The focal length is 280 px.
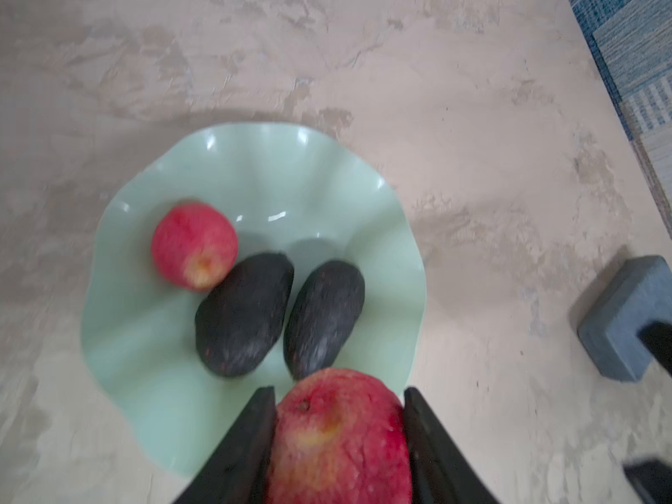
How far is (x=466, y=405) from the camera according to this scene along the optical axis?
284 millimetres

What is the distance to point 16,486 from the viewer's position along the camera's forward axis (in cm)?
18.7

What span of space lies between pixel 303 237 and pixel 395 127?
0.554 feet

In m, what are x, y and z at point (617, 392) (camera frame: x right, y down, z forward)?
(0.336, 0.156, 0.341)

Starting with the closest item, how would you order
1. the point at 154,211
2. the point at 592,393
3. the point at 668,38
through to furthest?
the point at 154,211 < the point at 592,393 < the point at 668,38

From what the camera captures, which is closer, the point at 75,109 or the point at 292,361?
the point at 292,361

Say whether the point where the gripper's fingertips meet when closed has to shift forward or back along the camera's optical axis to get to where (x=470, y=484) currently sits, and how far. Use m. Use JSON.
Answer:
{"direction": "back", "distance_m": 0.035}

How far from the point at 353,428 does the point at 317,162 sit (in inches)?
7.44

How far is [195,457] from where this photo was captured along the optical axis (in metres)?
0.17

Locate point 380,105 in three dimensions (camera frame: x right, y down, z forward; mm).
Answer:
(51, -160, 323)

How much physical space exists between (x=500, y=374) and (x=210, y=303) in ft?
0.96

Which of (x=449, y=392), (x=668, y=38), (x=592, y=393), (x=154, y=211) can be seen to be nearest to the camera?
(x=154, y=211)

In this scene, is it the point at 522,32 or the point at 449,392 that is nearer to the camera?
the point at 449,392

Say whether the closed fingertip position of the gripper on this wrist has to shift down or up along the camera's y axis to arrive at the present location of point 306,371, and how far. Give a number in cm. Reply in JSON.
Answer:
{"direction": "down", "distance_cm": 3.2}

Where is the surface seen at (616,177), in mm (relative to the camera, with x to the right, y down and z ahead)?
(421, -105, 419)

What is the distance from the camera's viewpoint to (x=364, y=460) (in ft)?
0.26

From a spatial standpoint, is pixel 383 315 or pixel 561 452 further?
pixel 561 452

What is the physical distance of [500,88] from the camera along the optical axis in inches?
15.19

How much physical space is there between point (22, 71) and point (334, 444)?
35.5 cm

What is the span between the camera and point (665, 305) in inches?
13.47

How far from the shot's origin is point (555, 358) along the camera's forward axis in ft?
1.06

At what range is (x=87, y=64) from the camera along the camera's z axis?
245 mm

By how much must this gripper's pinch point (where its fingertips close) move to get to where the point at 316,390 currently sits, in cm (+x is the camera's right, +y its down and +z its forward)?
(-0.6, -0.5, 0.1)

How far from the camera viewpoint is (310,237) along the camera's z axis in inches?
10.38

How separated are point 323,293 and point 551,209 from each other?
342mm

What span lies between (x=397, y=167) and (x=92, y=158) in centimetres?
28.4

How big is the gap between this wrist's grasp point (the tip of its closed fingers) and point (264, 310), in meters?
0.11
